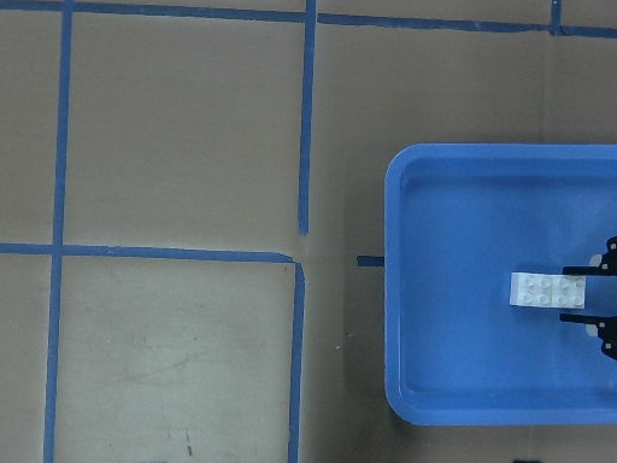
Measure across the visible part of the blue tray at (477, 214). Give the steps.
True size ≈ 26.4 cm
Opposite edges: (533, 145), (533, 423)
Size in the image = 423 − 145 = 278 px
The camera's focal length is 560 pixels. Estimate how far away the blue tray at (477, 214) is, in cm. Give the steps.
Depth = focal length × true size / size in the image = 560 × 26.4 / 278 = 53.2 cm
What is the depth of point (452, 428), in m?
0.560
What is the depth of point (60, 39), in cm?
55.6
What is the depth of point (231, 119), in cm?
55.8
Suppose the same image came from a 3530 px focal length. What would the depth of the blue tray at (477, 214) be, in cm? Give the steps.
Depth = focal length × true size / size in the image = 3530 × 26.4 / 278 = 335.2 cm
